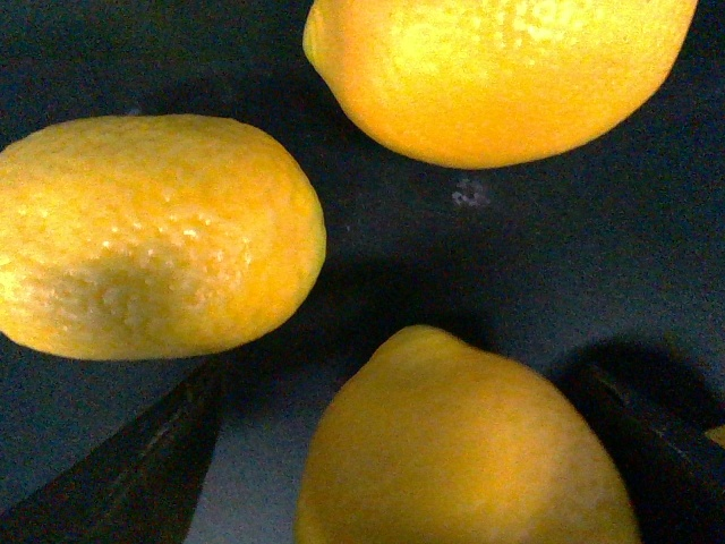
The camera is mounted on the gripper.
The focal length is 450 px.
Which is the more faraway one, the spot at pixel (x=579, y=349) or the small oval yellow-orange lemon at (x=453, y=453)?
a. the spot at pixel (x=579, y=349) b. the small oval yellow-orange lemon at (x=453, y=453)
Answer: a
